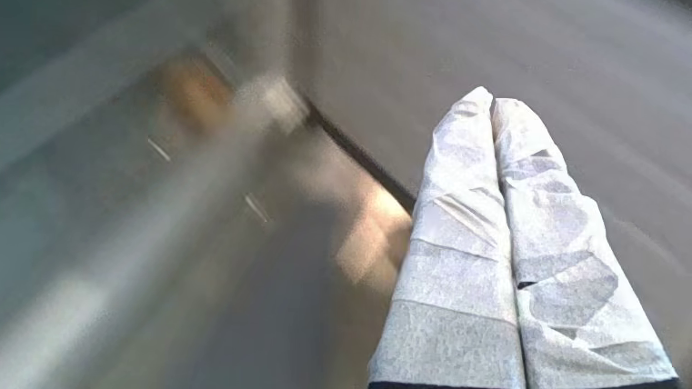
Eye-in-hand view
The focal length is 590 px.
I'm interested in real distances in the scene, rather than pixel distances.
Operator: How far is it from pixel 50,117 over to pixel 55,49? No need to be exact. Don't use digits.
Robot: five centimetres
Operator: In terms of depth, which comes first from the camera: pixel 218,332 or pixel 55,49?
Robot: pixel 55,49
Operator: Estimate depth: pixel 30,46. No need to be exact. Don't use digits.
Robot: forty-six centimetres
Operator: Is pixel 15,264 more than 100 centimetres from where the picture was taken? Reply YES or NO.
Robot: NO
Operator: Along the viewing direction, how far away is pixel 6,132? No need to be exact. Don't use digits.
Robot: forty-seven centimetres
